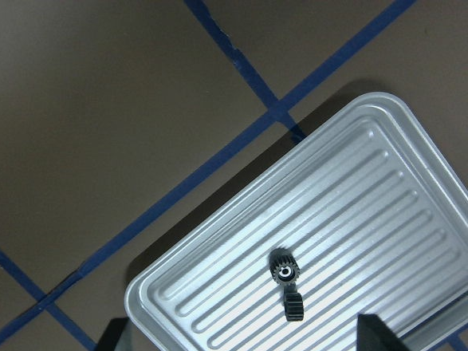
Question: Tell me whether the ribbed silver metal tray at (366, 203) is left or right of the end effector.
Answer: right

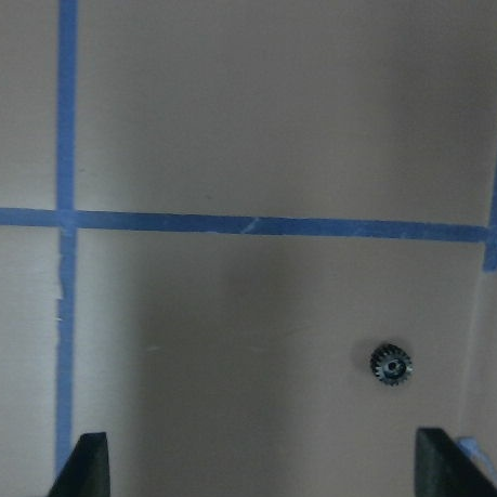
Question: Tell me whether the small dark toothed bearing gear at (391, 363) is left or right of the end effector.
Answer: right

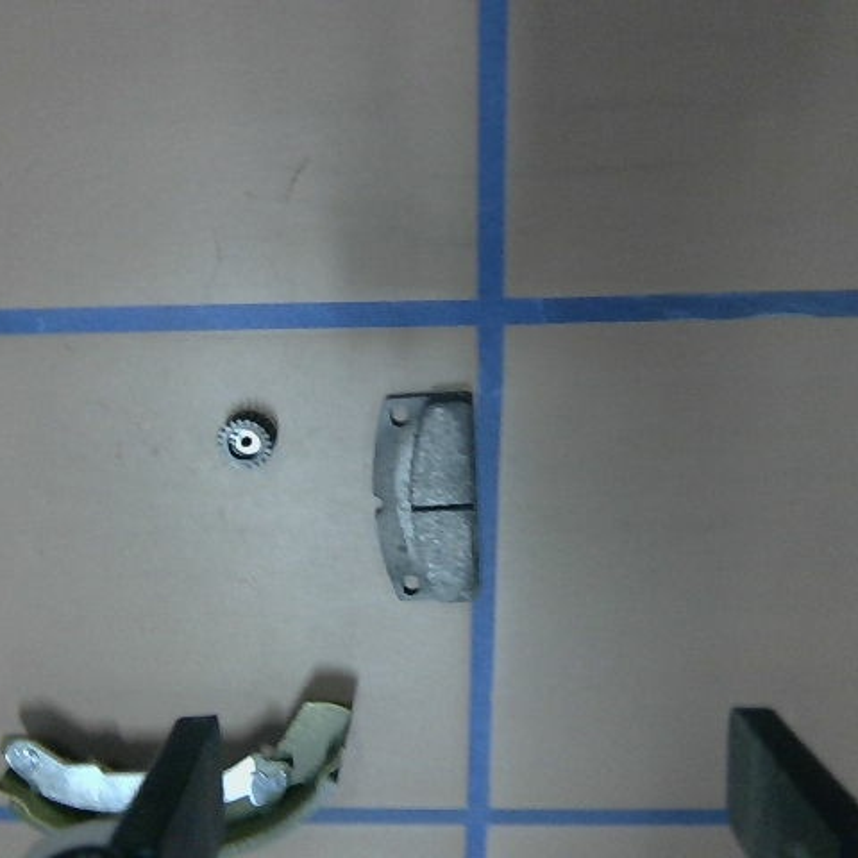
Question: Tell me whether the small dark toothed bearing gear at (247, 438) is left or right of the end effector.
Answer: left

